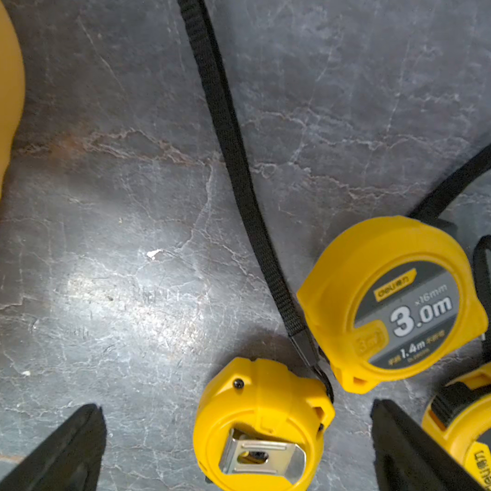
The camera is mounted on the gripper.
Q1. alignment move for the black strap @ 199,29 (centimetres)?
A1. 1.4 cm left / 10.5 cm up

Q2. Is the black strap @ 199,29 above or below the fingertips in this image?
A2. above

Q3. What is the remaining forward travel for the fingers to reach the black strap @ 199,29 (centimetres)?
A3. 7.5 cm

